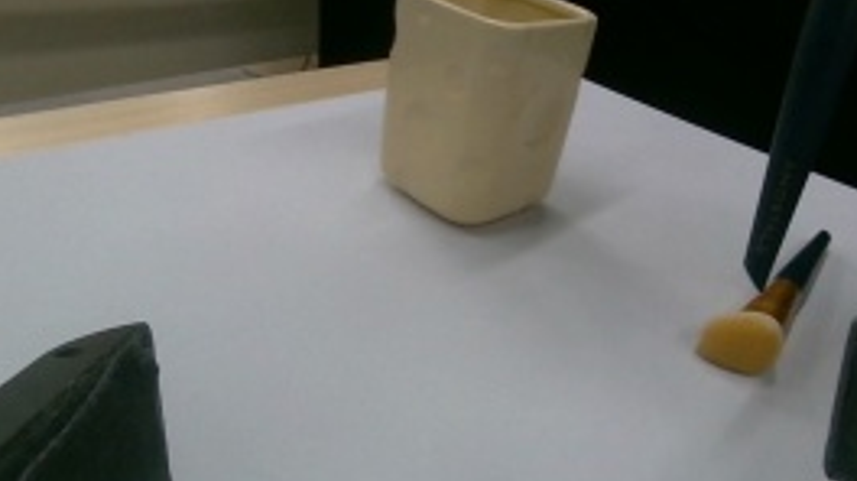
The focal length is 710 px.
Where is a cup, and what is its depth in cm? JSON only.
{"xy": [495, 40], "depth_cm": 31.7}
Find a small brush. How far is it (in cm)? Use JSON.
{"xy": [741, 339], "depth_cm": 30.6}
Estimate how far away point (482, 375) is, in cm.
28.3
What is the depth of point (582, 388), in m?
0.287
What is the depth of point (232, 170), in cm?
39.4
